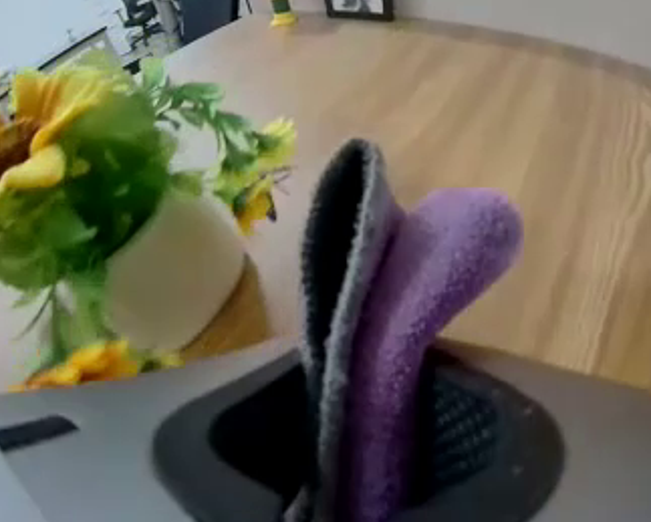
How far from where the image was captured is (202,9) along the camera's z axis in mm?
779

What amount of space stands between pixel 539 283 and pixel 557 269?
1.7cm

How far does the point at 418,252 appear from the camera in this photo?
8.0 centimetres

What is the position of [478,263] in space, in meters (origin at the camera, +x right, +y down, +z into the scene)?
(0.040, 0.002, 0.076)

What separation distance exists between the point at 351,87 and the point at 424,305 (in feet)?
1.01

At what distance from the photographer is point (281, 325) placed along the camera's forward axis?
0.19 m

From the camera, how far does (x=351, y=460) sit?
91 mm

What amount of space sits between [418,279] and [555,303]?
0.13 metres

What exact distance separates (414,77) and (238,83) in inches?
9.67

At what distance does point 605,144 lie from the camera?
190mm

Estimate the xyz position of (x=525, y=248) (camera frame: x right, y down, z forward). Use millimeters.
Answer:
(127, -2, 173)

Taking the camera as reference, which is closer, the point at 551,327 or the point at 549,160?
the point at 551,327

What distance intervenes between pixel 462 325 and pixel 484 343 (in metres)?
0.02

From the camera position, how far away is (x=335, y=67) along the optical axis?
343mm

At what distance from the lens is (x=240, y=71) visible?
0.40 m

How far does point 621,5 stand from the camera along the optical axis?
0.601 ft

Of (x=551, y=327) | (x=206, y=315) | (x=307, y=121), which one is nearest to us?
(x=551, y=327)

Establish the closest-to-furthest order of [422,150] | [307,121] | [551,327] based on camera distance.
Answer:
[551,327], [422,150], [307,121]

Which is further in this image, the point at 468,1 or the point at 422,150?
the point at 468,1

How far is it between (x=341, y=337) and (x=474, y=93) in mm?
300

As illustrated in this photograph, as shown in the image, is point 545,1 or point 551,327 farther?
point 545,1

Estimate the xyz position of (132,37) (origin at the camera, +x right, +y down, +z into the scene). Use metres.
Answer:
(-3.076, -3.134, 3.409)

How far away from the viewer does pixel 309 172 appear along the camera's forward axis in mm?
247
